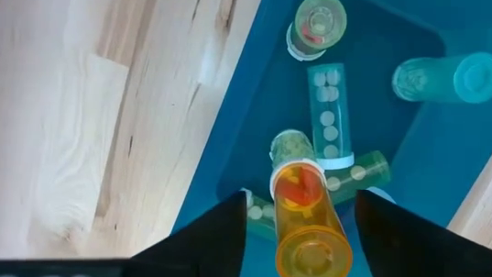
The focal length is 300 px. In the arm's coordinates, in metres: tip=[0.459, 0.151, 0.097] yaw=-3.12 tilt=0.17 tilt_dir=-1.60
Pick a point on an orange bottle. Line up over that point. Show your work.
Orange bottle: pixel (308, 224)
Where the gripper would land: (304, 204)
Gap right in the picture ≈ -0.001 m
Gap up in the picture ≈ 0.002 m
Picture right, in the arm's axes = (cos(yaw), sin(yaw)) = (cos(-3.12), sin(-3.12)) = (-1.000, -0.022)
Picture up, in the arm's axes = (-sin(yaw), cos(yaw)) = (0.022, -1.000)
Move = gap right · picture right + gap up · picture up = -0.001 · (-1.000, -0.022) + 0.002 · (0.022, -1.000) = (0.001, -0.002) m
New position = tip + move = (0.459, 0.151) + (0.001, -0.002) = (0.460, 0.149) m
Length of the move = √(0.001² + (-0.002)²) = 0.002 m
Lined up before moving (within 0.02 m)? 0.002 < 0.02, so yes
